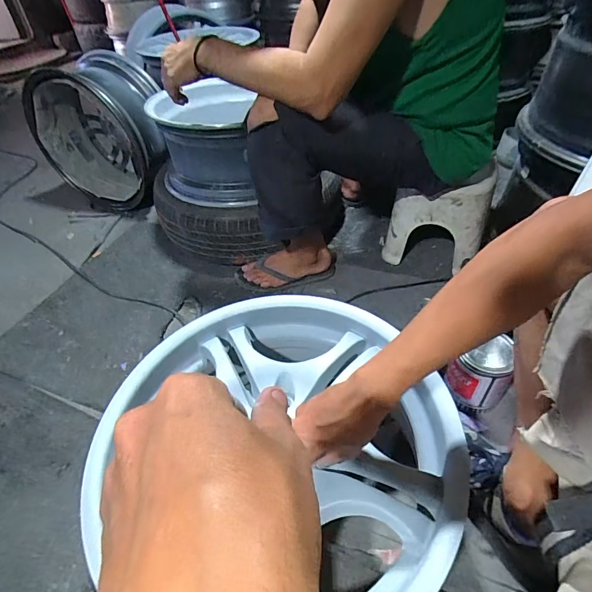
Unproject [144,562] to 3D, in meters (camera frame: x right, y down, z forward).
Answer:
(-0.036, 0.064, 0.093)

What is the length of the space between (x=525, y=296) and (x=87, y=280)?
1025 millimetres

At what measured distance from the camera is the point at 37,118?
1.167 m

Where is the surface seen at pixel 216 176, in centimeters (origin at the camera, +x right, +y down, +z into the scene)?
(-19.1, -28.9, 93.0)

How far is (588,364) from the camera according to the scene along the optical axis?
40.3cm

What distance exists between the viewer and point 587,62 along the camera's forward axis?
75.7cm

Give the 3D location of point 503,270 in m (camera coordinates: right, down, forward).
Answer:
(0.184, -0.022, 0.342)

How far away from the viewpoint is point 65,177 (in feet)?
4.114

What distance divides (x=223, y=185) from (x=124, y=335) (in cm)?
42.8

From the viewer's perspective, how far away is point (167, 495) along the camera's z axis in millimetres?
106

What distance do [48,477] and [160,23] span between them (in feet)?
4.380

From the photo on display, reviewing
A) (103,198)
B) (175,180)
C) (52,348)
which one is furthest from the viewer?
(103,198)

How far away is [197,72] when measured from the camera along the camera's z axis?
2.213 ft

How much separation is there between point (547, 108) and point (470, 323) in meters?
0.730

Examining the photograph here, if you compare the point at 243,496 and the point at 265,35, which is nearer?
the point at 243,496

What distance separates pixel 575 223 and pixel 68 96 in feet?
4.658

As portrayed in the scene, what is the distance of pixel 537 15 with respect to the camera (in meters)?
1.125

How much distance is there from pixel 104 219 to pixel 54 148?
281mm

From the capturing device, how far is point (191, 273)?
1.053 metres

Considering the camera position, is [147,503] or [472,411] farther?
[472,411]

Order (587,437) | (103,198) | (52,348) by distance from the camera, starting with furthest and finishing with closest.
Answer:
(103,198)
(52,348)
(587,437)

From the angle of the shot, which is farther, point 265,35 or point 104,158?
point 265,35

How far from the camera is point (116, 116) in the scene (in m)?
1.028
